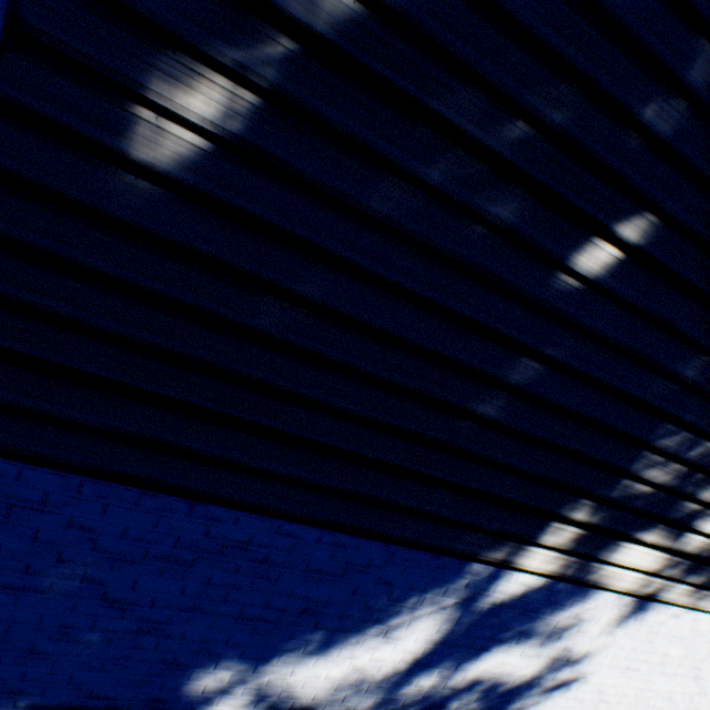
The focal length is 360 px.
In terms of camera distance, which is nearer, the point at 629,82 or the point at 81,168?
the point at 81,168

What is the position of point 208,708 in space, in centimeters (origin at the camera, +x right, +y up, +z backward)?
(-71, -170, -171)

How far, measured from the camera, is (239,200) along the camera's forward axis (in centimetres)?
106

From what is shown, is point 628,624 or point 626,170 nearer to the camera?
point 626,170

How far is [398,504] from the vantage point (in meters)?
1.53

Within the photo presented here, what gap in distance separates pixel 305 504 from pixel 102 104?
1436mm

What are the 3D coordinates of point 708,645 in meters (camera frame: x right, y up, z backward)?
(2.41, -1.98, -2.43)

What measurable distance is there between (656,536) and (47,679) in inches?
117

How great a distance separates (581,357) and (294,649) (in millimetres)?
1868

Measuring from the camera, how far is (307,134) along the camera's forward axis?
3.40 feet

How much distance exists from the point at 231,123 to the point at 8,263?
0.74 metres

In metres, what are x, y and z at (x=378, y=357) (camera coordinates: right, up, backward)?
(0.09, -0.01, -1.30)

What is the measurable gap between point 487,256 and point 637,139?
2.11 ft

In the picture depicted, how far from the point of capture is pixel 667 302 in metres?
1.46

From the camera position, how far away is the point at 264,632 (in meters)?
1.62

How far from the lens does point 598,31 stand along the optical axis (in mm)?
1096

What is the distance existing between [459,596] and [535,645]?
2.39ft

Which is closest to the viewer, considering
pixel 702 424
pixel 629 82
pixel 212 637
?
pixel 629 82

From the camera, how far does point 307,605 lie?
1.62 m

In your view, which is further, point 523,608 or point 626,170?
point 523,608

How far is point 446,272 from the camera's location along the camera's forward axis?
1.25 meters

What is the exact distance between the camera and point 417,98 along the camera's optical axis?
106 centimetres

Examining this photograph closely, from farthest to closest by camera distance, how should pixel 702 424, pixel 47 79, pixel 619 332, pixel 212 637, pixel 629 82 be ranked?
1. pixel 702 424
2. pixel 212 637
3. pixel 619 332
4. pixel 629 82
5. pixel 47 79
